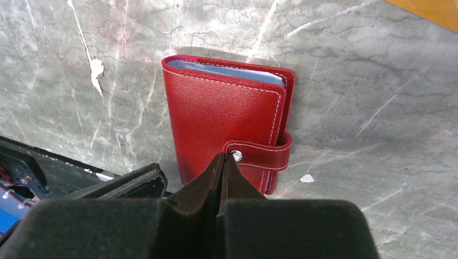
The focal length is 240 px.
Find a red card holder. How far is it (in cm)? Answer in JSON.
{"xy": [227, 118], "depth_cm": 14.2}
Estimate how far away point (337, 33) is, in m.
0.11
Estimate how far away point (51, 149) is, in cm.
27.4
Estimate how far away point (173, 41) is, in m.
0.14
